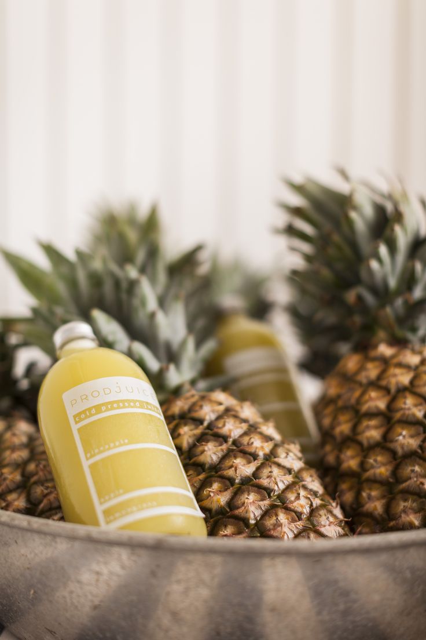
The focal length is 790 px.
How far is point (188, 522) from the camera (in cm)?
52.9
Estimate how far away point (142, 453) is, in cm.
53.7
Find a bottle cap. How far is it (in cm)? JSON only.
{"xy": [72, 333], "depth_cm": 60.3}
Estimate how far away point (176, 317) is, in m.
0.730
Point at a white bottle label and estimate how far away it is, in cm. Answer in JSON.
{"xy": [127, 453], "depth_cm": 53.4}
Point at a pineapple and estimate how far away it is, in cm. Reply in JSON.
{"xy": [248, 472], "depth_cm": 59.9}
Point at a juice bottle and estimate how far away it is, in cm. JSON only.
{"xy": [111, 441], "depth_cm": 53.6}
